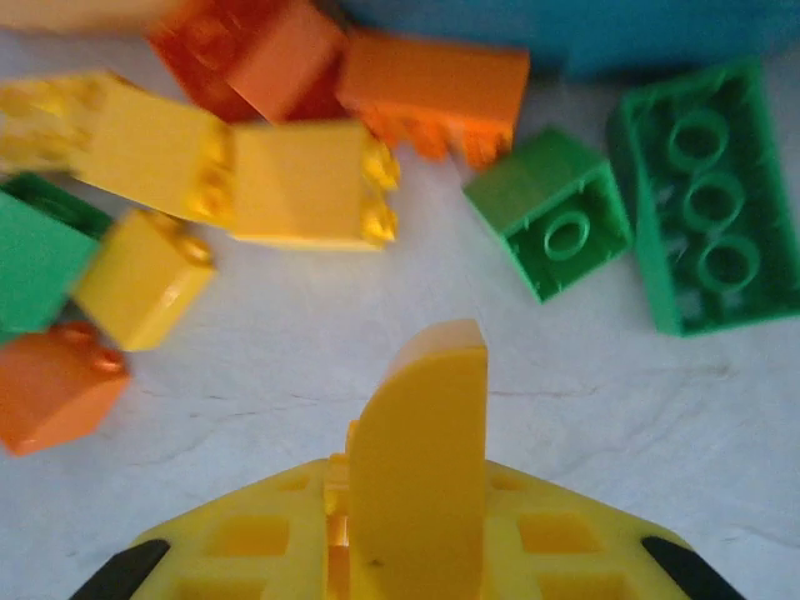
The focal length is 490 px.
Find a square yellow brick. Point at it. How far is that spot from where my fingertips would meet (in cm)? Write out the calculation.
Where the fingertips would meet: at (402, 486), depth ≈ 9.3 cm
Square yellow brick: at (148, 271), depth ≈ 16.2 cm
Ahead = object depth - fingertip depth = 16.2 - 9.3 = 6.9 cm
Right of the fingertips ≈ -8.3 cm
Down from the fingertips ≈ -4.5 cm
Distance = sqrt(ahead^2 + right^2 + down^2) = sqrt(6.9^2 + (-8.3)^2 + (-4.5)^2) = 11.7 cm
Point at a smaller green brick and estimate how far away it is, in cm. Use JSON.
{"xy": [51, 231], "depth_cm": 15.0}
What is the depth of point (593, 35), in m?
0.11
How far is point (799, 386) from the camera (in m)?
0.14
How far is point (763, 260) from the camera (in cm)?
12.2
